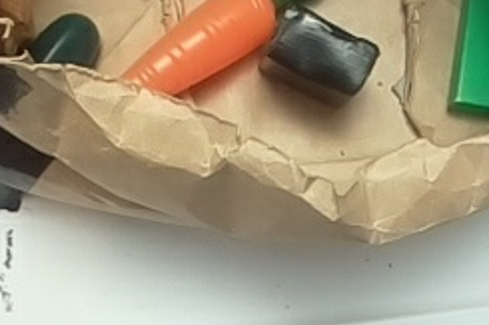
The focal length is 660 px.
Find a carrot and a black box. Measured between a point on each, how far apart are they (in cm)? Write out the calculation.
Carrot: pixel (208, 36), depth ~ 27.6 cm
Black box: pixel (320, 50), depth ~ 25.4 cm
Gap across the image ~ 4.5 cm
Depth gap = 27.6 - 25.4 = 2.2 cm
Distance = sqrt(gap across the image**2 + depth gap**2) = sqrt(4.5**2 + 2.2**2) = 5.0 cm
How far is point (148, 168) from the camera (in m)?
0.184
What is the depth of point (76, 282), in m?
0.293
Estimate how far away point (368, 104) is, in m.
0.293
